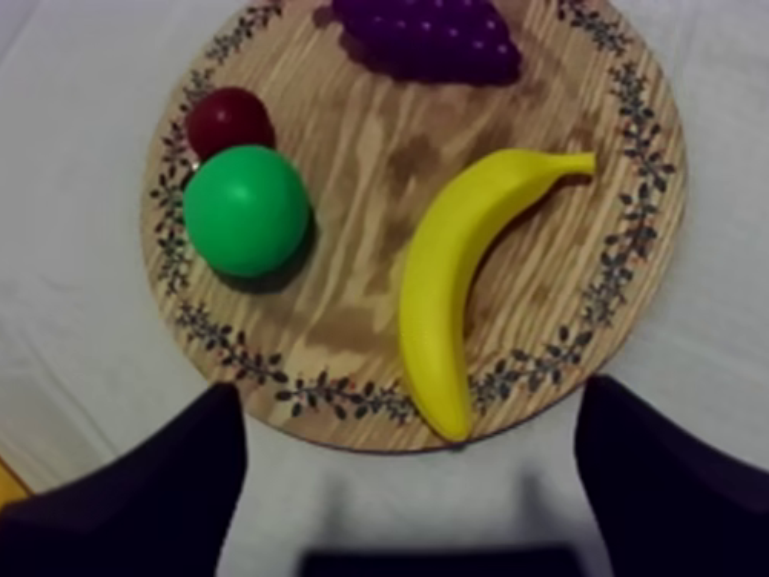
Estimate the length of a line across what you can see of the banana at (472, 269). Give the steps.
Physical size ≈ 14.0 cm
Endpoints: (412, 396), (529, 149)
Size in pixels = √((529 − 412)² + (396 − 149)²) = 273 px
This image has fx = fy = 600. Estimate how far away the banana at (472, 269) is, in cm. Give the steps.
Depth = focal length × physical size / size in pixels = 600 × 14.0 / 273 = 30.8 cm
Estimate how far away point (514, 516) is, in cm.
28.2
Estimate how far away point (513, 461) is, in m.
0.289
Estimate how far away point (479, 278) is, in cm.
31.5
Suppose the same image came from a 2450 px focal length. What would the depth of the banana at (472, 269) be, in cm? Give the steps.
Depth = focal length × physical size / size in pixels = 2450 × 14.0 / 273 = 125.6 cm
